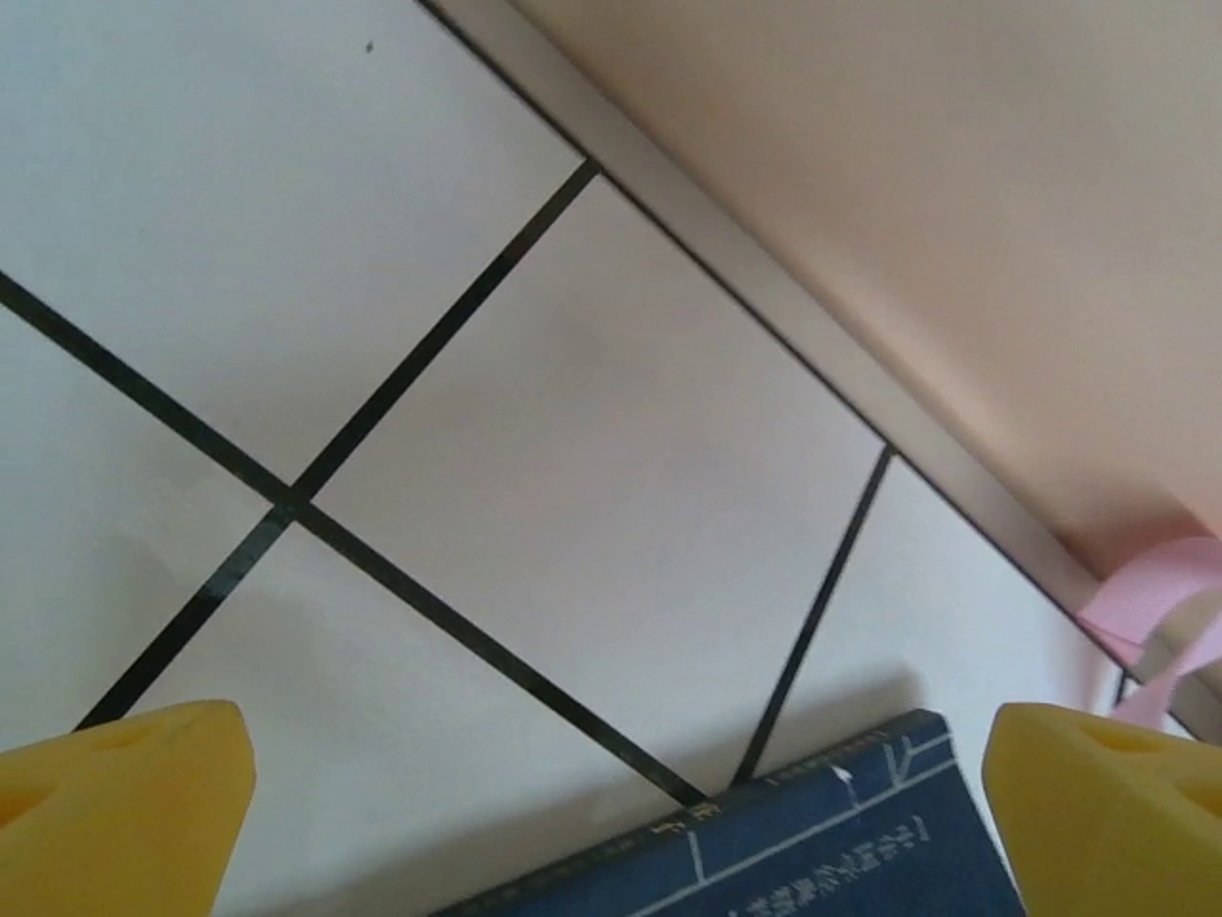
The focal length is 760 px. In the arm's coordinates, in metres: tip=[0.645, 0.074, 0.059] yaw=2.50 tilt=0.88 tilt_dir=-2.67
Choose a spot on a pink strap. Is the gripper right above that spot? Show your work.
Pink strap: at (1173, 572)
Where the gripper would land: (496, 726)
Error right in the picture ≈ 0.187 m
Error up in the picture ≈ 0.037 m
Picture right, in the arm's axes = (cos(yaw), sin(yaw)) = (cos(2.50), sin(2.50)) = (-0.801, 0.598)
Picture up, in the arm's axes = (-sin(yaw), cos(yaw)) = (-0.598, -0.801)
Move = error right · picture right + error up · picture up = 0.187 · (-0.801, 0.598) + 0.037 · (-0.598, -0.801) = (-0.172, 0.082) m
Target = tip + move = (0.645, 0.074) + (-0.172, 0.082) = (0.473, 0.156) m
Length of the move = √((-0.172)² + 0.082²) = 0.191 m
Lined up (within 0.02 m)? 0.191 ≥ 0.02, so no
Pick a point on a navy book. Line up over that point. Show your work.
Navy book: at (867, 830)
Where the gripper would land: (496, 726)
Error right in the picture ≈ 0.073 m
Error up in the picture ≈ -0.021 m
Picture right, in the arm's axes = (cos(yaw), sin(yaw)) = (cos(2.50), sin(2.50)) = (-0.801, 0.598)
Picture up, in the arm's axes = (-sin(yaw), cos(yaw)) = (-0.598, -0.801)
Move = error right · picture right + error up · picture up = 0.073 · (-0.801, 0.598) + (-0.021) · (-0.598, -0.801) = (-0.046, 0.060) m
Target = tip + move = (0.645, 0.074) + (-0.046, 0.060) = (0.599, 0.134) m
Length of the move = √((-0.046)² + 0.060²) = 0.076 m
Lined up to begin with (within 0.02 m)? 0.076 ≥ 0.02, so no
